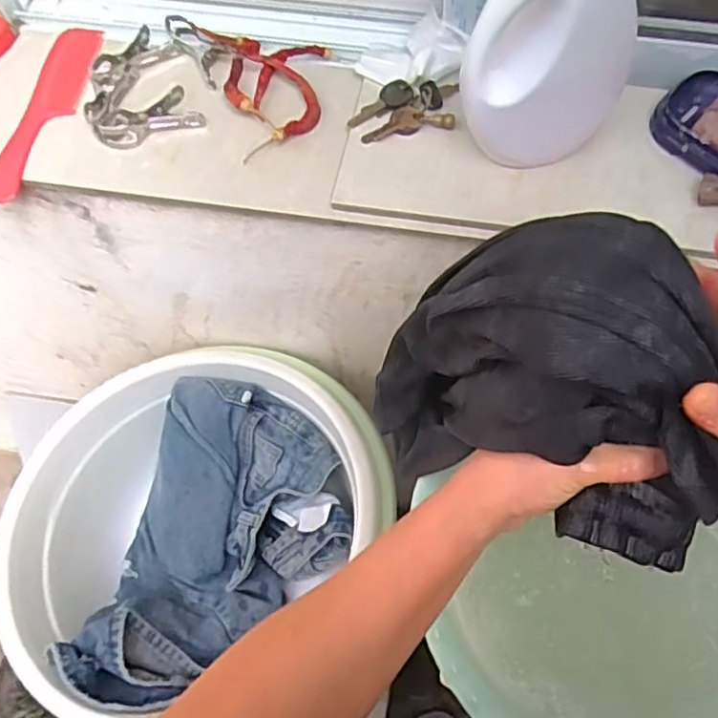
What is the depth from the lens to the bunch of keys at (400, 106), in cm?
57.7
